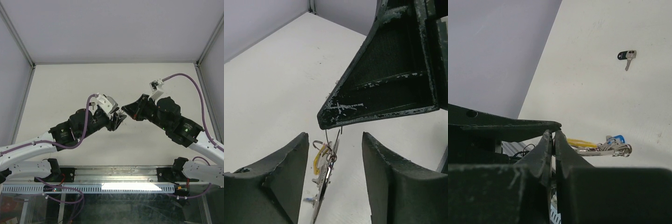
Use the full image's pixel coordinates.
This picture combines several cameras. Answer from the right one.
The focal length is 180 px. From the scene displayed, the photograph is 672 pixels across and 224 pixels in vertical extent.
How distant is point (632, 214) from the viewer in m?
0.030

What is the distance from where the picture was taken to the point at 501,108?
0.792 m

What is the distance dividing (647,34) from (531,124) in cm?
41.6

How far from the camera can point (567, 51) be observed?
65.2cm

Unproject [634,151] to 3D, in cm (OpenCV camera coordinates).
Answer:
(15.9, 8.5, 39.3)

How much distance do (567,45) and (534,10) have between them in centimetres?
25.7

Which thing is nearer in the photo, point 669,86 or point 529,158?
point 529,158

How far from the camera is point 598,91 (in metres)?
0.503

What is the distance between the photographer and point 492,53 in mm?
708

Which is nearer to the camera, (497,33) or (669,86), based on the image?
(669,86)

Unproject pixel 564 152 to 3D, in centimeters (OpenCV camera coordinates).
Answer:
(0.3, 2.1, 9.7)

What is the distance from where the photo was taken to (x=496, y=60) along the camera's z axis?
725mm

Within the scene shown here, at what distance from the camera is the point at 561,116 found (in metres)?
0.585

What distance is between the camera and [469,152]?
0.559 feet

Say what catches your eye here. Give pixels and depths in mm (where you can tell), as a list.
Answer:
- blue-headed key [618,138]
- black-headed key [627,56]: 462 mm

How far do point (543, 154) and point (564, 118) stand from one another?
0.482 metres

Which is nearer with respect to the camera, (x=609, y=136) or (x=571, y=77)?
(x=609, y=136)

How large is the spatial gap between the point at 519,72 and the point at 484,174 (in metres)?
0.803
